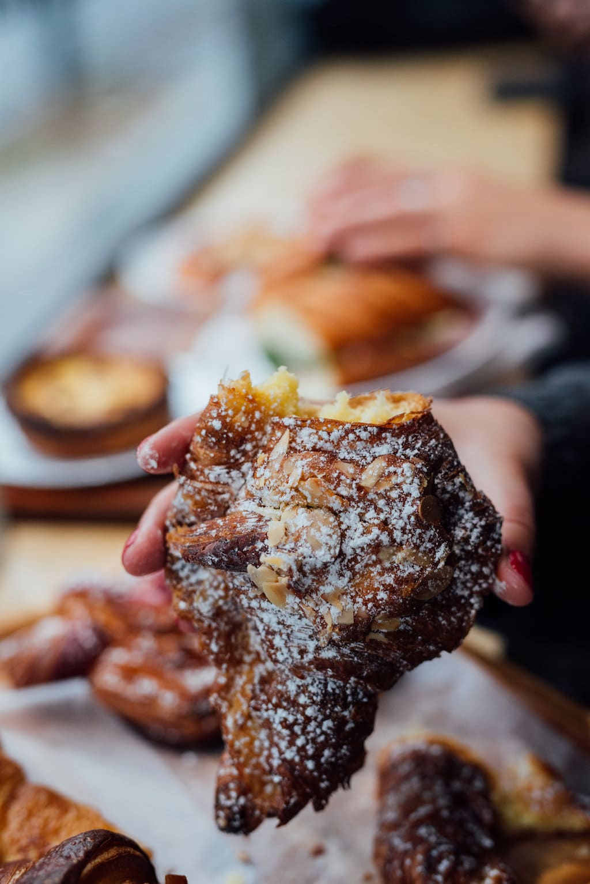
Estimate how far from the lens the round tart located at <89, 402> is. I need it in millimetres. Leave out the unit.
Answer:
711
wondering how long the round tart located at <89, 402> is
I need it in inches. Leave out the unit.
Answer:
3.5
